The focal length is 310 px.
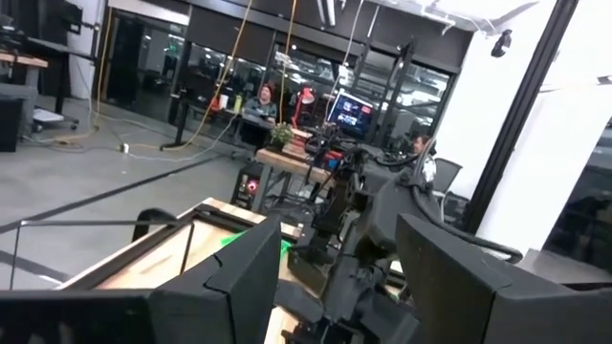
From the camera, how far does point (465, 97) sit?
380.3 cm

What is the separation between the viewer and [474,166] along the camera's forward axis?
3802 millimetres

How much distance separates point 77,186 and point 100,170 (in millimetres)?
479

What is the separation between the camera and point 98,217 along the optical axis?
86.69 inches

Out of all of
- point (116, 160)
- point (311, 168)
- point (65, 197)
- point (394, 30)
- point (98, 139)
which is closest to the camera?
point (311, 168)

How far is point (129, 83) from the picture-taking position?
454.4cm

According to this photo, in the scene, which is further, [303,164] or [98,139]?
[98,139]

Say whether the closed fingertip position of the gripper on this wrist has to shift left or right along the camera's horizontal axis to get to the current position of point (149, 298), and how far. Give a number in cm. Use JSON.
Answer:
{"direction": "left", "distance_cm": 2.8}

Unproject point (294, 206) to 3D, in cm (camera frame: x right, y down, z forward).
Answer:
(-14.6, 31.1, 302.7)

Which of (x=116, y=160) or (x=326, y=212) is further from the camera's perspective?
(x=116, y=160)

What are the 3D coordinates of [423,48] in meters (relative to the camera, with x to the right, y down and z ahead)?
(1.515, -1.684, 4.088)

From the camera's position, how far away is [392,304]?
280 millimetres

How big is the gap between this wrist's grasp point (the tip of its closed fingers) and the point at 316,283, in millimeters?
647

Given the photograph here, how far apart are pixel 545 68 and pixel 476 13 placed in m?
3.739

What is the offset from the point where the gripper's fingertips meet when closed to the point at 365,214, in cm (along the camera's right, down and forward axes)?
(4.7, 2.1, 20.5)

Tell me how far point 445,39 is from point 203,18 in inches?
128.48

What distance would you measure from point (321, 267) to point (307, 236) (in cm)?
11.6

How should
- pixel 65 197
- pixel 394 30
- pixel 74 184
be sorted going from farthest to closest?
pixel 394 30
pixel 74 184
pixel 65 197

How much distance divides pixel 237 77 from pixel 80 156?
210.0 centimetres

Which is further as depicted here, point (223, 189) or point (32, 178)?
point (223, 189)

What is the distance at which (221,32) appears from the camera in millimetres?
4235

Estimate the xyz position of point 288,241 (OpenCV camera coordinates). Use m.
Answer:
(-0.060, 0.193, 0.903)

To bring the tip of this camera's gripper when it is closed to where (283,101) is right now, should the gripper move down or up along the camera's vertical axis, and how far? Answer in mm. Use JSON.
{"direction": "up", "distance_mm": 863}

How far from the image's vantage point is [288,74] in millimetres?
4306

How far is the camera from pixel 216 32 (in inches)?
166.93

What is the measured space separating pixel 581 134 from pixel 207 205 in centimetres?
419.5

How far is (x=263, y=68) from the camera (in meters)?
4.280
